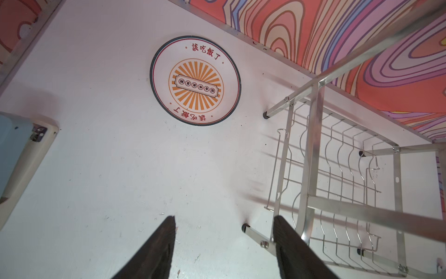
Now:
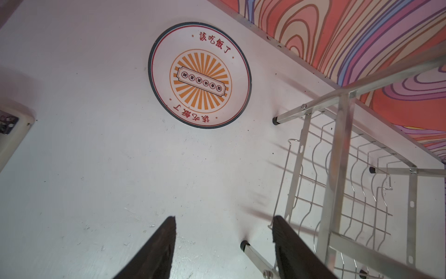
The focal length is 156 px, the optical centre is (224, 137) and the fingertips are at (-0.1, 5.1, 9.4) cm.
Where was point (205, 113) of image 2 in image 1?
[201, 113]
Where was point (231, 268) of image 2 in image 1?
[235, 249]
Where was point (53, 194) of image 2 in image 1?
[77, 189]
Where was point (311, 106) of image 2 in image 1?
[293, 98]
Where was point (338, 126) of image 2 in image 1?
[312, 111]
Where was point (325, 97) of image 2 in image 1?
[304, 88]
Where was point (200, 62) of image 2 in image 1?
[194, 69]
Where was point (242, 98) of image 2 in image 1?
[233, 97]
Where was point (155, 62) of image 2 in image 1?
[155, 73]
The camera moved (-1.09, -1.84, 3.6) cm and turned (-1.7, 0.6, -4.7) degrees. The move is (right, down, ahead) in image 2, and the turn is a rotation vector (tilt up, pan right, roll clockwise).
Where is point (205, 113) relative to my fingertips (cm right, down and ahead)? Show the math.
In image 1: (201, 113)
Lens distortion: small
Without the rotation = (201, 113) rotated by (1.7, -0.6, 4.7) degrees = (201, 106)
Disparity in y = 106 - 113 = -7 px, too small to triangulate
Depth ≈ 27.6 cm
Right of the camera ≈ -3.4 cm
Down from the camera ≈ -3.9 cm
Offset = (right, down, depth) - fingertips = (-3.4, -3.9, 27.6) - (-0.1, 5.1, 9.4) = (-3.3, -9.0, 18.2) cm
Between the fingers? no
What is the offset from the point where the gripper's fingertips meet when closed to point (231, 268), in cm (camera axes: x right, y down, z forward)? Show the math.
In image 1: (235, 249)
Lens distortion: small
Without the rotation = (235, 249) rotated by (1.7, -0.6, 4.7) degrees = (224, 243)
Disparity in y = 243 - 268 = -25 px
Pixels from centre = 243 - 137 = 106 px
Depth = (focal length × move down - pixels from centre × move ahead) / disparity = (156 × (-1.84) - 106 × 3.6) / (-25) = (-287.04 - 381.6) / (-25) = -668.64 / (-25) = 26.7 cm
Right of the camera ≈ 1.2 cm
Down from the camera ≈ 21.0 cm
Offset = (right, down, depth) - fingertips = (1.2, 21.0, 26.7) - (-0.1, 5.1, 9.4) = (1.3, 15.9, 17.3) cm
Between the fingers? no
